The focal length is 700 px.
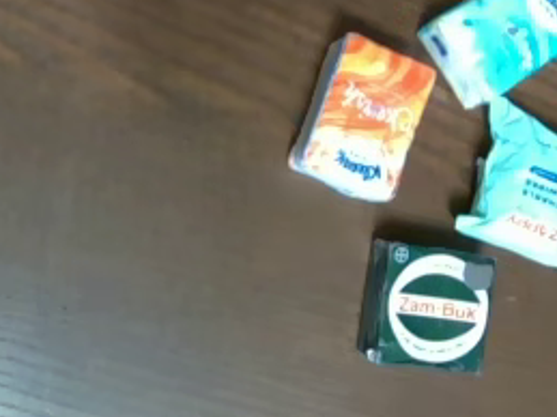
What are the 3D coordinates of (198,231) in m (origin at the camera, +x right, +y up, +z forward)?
(-0.041, -0.011, 0.359)

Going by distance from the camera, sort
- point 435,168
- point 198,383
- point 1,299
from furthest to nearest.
point 435,168 → point 198,383 → point 1,299

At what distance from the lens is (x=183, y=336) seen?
35.7 cm

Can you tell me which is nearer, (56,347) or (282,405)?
(56,347)

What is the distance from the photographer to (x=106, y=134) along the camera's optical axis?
0.347 metres

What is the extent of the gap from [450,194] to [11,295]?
0.779ft

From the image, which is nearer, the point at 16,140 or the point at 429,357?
the point at 16,140

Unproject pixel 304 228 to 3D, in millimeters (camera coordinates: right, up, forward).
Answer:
(13, -11, 372)

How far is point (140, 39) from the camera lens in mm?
350

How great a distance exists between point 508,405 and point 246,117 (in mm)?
221

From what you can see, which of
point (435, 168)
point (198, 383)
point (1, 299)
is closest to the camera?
point (1, 299)

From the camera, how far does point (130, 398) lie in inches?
13.83

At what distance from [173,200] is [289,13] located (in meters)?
0.117

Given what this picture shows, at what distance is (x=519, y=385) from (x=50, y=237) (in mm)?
272

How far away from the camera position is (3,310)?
33.6cm

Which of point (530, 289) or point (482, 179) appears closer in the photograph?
point (482, 179)

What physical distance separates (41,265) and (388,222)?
7.17 inches

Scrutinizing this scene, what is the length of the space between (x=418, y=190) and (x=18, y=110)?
0.702 ft

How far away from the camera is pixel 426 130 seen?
38.9 cm

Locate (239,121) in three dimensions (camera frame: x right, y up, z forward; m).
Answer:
(-0.021, 0.046, 0.363)

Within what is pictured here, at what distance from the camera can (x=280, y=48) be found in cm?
36.8

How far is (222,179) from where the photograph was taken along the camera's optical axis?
1.186 feet

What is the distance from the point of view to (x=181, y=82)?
0.355 metres
